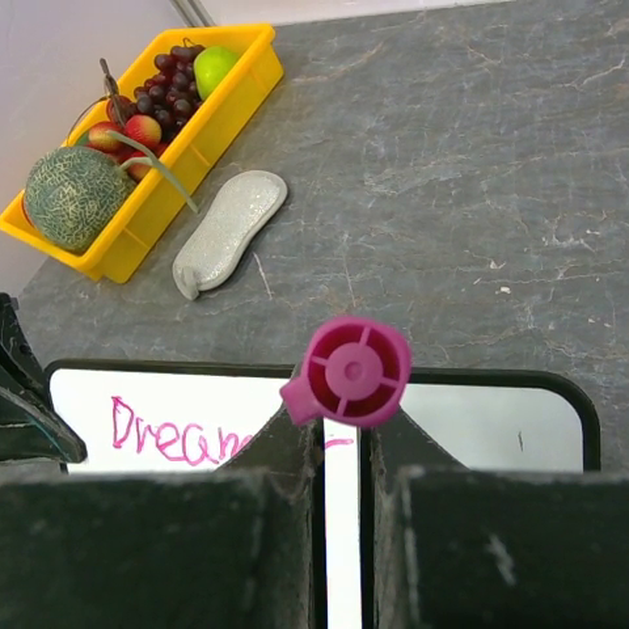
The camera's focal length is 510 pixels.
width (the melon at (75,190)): 0.095 m
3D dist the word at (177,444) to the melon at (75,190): 0.376 m
